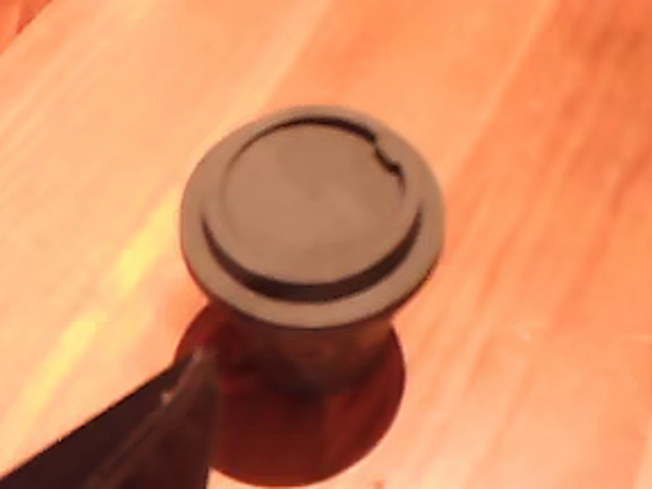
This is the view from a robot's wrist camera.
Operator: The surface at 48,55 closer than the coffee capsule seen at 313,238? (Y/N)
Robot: N
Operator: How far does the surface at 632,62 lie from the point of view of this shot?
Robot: That's 20.5 centimetres.
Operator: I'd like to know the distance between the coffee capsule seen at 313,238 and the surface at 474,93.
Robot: Somewhere around 7.8 centimetres.
